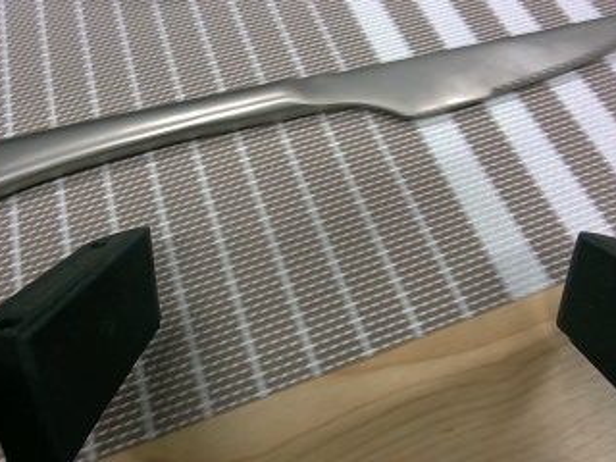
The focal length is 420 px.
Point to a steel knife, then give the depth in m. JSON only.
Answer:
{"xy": [278, 106], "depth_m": 0.122}

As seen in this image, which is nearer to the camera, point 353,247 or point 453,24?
point 353,247

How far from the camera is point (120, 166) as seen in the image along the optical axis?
4.81 inches

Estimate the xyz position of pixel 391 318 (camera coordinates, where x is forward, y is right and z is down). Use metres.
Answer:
(0.101, 0.020, 0.021)

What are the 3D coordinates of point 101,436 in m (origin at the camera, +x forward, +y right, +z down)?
(0.094, -0.046, 0.046)

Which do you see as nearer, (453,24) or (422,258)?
(422,258)

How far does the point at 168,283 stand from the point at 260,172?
1.54 inches

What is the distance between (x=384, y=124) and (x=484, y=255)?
4.8cm

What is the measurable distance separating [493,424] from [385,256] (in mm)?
45

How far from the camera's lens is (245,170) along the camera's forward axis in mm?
120

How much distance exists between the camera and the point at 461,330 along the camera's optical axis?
3.90 inches

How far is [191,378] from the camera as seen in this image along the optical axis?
3.86 inches

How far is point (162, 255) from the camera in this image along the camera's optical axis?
0.110 metres

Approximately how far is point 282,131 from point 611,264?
88 mm

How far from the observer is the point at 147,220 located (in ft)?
0.376

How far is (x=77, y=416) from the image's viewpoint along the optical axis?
0.064 m

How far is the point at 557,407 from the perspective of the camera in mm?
91

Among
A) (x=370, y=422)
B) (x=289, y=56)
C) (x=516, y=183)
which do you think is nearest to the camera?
(x=370, y=422)
